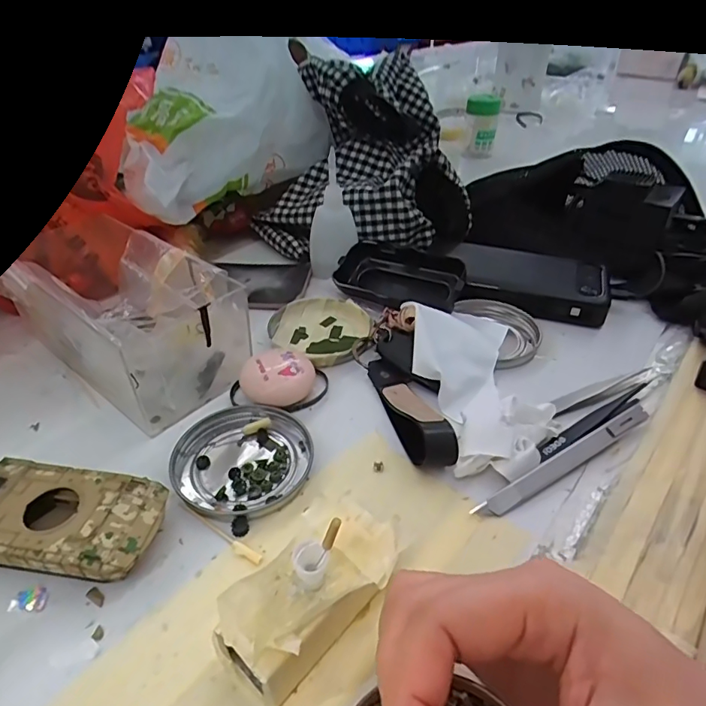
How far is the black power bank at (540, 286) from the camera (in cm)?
43.4
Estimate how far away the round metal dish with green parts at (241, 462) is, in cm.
29.5
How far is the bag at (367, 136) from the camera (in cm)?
50.5
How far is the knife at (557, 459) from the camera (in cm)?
29.4
